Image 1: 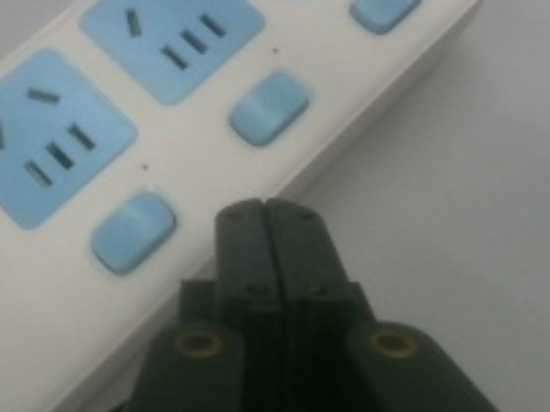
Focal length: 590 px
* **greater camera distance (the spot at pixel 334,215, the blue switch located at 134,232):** The spot at pixel 334,215.
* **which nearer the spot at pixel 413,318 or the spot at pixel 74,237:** The spot at pixel 74,237.
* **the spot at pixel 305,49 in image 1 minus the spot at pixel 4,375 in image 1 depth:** 3 cm.
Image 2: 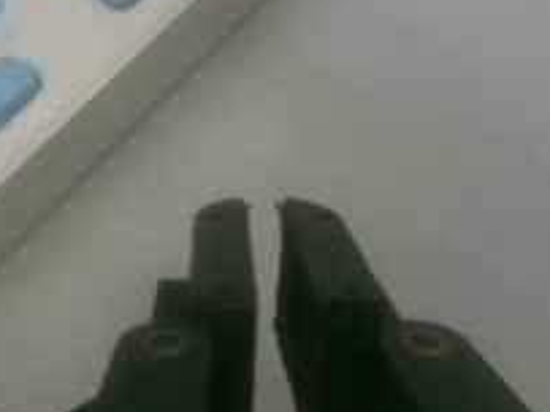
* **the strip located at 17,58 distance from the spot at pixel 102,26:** 2 cm.
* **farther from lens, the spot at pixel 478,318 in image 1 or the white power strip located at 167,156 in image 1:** The spot at pixel 478,318 in image 1.
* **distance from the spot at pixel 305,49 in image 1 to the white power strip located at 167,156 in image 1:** 4 cm.
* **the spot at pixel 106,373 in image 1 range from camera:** 12 cm.
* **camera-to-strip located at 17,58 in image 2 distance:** 13 cm.
